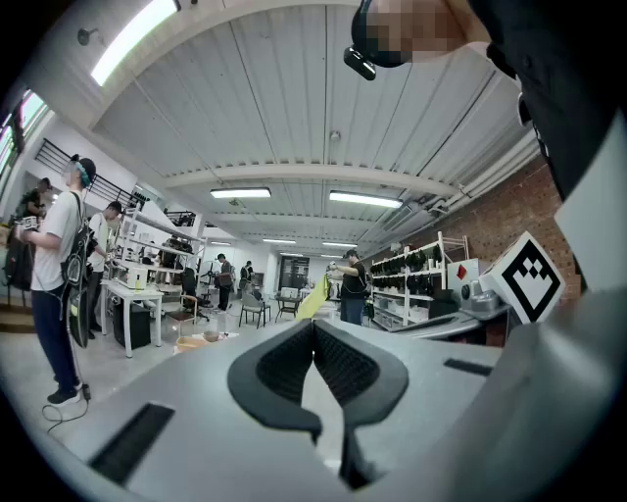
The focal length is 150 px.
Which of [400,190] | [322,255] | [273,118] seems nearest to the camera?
[273,118]

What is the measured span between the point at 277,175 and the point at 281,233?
277.1 cm

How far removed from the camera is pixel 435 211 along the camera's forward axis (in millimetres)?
2409

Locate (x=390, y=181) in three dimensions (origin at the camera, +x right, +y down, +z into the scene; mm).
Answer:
(1171, -1007, 1962)

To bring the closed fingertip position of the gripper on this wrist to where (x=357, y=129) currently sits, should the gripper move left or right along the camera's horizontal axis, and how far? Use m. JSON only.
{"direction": "right", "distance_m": 0.510}

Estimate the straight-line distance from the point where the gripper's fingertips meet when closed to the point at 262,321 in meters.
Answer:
3.985

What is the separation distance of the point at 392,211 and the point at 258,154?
2961 mm

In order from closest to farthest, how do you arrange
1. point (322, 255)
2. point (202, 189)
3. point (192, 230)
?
point (202, 189), point (192, 230), point (322, 255)

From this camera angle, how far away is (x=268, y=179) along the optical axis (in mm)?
2479

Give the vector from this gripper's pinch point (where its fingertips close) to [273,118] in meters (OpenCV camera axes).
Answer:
(-0.440, -1.520, 1.199)

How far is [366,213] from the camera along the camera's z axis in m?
3.456

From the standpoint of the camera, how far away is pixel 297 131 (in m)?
1.501

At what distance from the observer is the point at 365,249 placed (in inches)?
202.08

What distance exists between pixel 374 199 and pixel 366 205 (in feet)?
3.226

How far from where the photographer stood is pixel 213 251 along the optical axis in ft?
16.238

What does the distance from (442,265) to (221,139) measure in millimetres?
3669

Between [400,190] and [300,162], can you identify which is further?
[400,190]

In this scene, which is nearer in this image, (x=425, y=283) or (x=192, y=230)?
(x=425, y=283)

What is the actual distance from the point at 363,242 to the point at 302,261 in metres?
2.219

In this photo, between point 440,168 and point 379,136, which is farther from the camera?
point 440,168

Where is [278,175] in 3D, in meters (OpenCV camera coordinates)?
(-0.509, -1.102, 2.072)

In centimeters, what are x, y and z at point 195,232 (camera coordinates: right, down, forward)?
(-322.1, -43.9, 344.3)

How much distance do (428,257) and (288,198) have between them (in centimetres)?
302.1

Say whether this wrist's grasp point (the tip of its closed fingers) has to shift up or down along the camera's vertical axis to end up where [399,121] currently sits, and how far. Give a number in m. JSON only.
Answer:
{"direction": "up", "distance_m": 1.449}

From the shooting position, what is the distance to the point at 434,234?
2.708 m

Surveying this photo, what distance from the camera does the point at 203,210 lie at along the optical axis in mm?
3617

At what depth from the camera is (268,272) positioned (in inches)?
185.14
